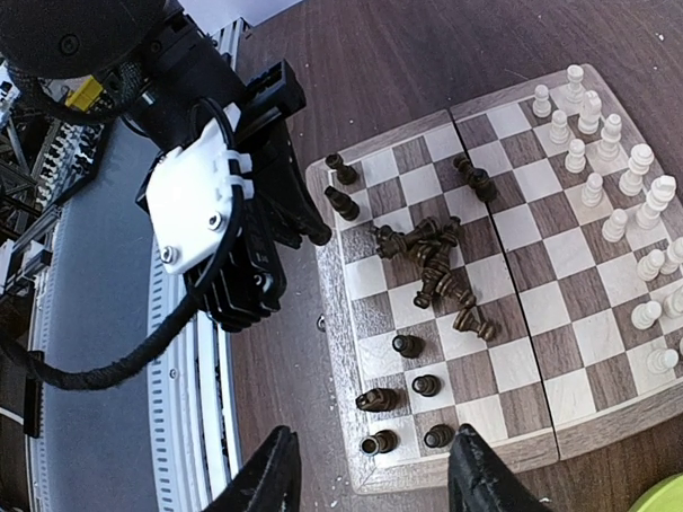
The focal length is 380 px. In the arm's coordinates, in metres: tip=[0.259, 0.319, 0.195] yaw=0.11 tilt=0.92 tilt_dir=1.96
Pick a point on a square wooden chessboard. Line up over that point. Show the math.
Square wooden chessboard: at (561, 387)
Where the gripper would land: (461, 420)
Error right in the image ≈ 0.069 m
Error up in the image ≈ 0.015 m
Image right, in the arm's axes = (cos(yaw), sin(yaw)) = (cos(0.11), sin(0.11)) = (0.994, 0.110)
Image up, in the arm's axes = (-sin(yaw), cos(yaw)) = (-0.110, 0.994)
Move = error right × image right + error up × image up = 0.069 × (0.994, 0.110) + 0.015 × (-0.110, 0.994) = (0.067, 0.022) m
Goal = tip + move = (0.259, 0.319) + (0.067, 0.022) = (0.326, 0.341) m
Length of the move = √(0.067² + 0.022²) = 0.071 m
Lined up before moving (within 0.02 m)? 0.071 ≥ 0.02, so no
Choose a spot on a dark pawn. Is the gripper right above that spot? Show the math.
Dark pawn: at (342, 202)
Where the gripper would land: (461, 420)
Error right in the image ≈ -0.070 m
Error up in the image ≈ 0.163 m
Image right, in the arm's axes = (cos(yaw), sin(yaw)) = (cos(0.11), sin(0.11)) = (0.994, 0.110)
Image up, in the arm's axes = (-sin(yaw), cos(yaw)) = (-0.110, 0.994)
Move = error right × image right + error up × image up = -0.070 × (0.994, 0.110) + 0.163 × (-0.110, 0.994) = (-0.088, 0.154) m
Goal = tip + move = (0.259, 0.319) + (-0.088, 0.154) = (0.171, 0.473) m
Length of the move = √((-0.088)² + 0.154²) = 0.177 m
Lined up (within 0.02 m)? 0.177 ≥ 0.02, so no
